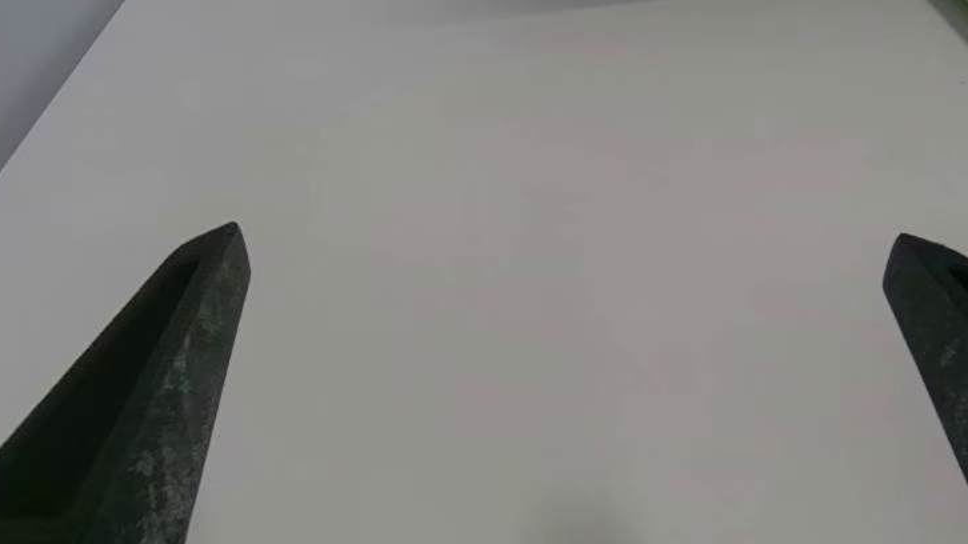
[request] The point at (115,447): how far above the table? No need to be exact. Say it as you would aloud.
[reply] Twelve centimetres
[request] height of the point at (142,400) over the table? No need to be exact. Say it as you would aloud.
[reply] Twelve centimetres
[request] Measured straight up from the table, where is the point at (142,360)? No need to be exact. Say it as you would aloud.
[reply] Twelve centimetres
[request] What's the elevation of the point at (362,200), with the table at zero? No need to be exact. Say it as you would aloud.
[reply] Zero centimetres
